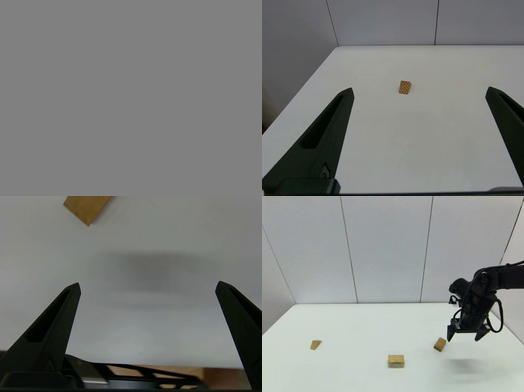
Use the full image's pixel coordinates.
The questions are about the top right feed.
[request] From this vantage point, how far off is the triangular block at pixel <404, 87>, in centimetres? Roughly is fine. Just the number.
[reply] 47
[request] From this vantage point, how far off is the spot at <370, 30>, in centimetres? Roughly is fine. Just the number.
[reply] 70
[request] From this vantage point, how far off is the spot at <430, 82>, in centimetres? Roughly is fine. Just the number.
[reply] 50
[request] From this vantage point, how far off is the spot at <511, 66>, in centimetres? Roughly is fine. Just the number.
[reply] 55
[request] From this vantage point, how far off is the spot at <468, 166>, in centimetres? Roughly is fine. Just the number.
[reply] 29
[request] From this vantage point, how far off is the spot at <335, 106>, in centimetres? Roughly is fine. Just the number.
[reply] 10
